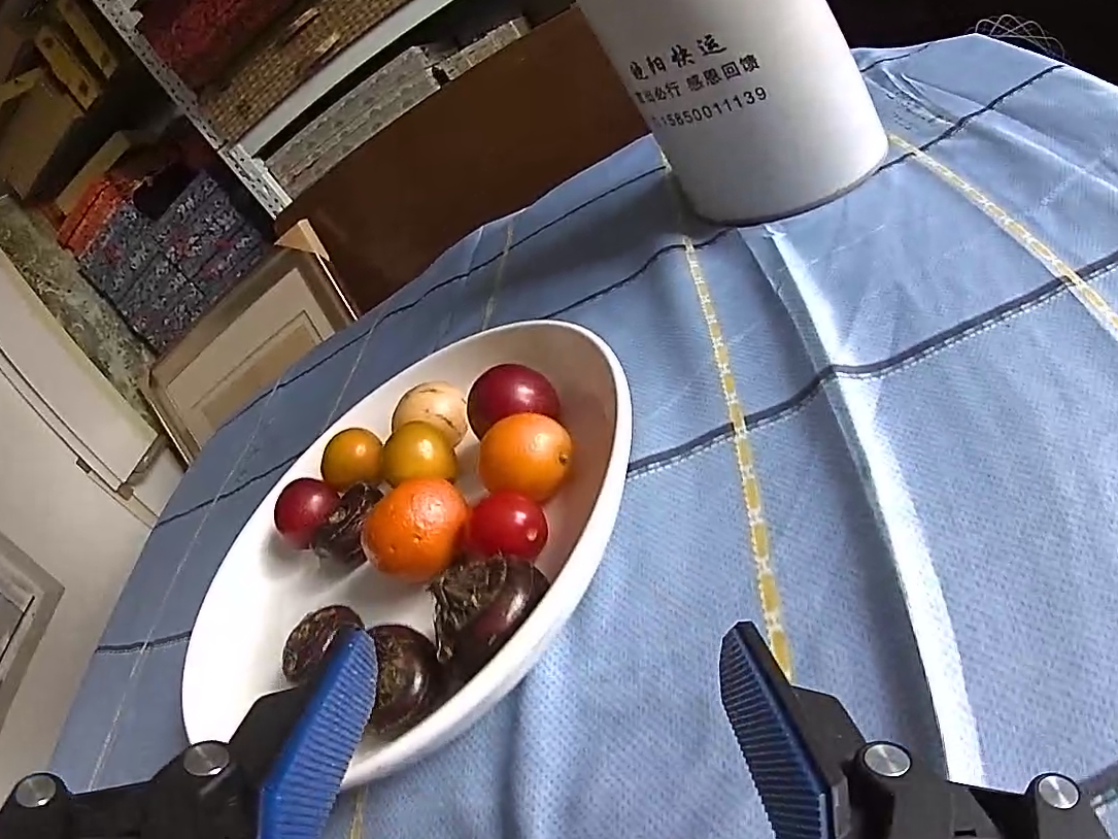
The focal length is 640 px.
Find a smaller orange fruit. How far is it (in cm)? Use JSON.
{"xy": [526, 455], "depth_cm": 23.6}
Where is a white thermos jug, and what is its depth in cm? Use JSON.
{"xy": [726, 45], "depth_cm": 26.0}
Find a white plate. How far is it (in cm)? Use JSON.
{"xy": [268, 585], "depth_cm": 33.1}
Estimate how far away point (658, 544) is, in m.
0.218
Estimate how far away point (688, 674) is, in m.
0.177
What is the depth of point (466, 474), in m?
0.303
